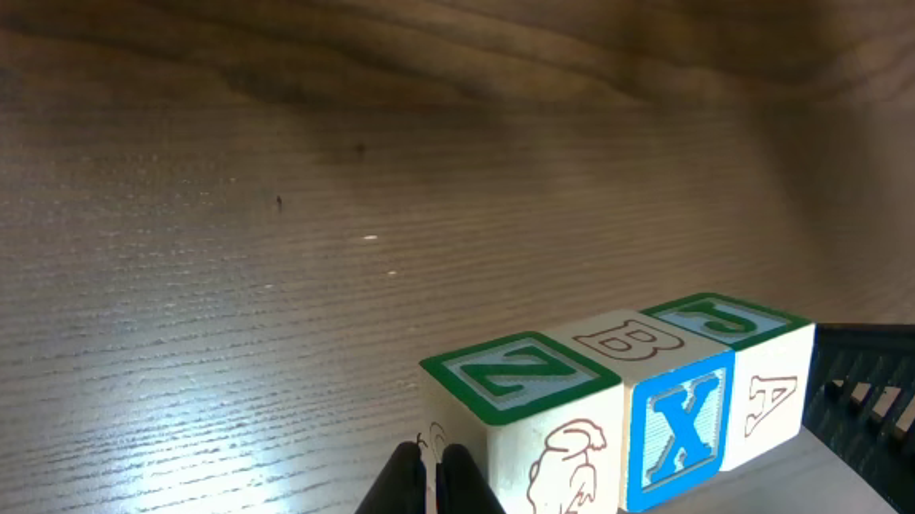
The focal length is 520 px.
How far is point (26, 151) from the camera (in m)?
0.156
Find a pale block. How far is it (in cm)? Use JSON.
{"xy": [672, 365], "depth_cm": 9.7}
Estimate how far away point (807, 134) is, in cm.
32.9
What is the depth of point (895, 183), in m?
0.389
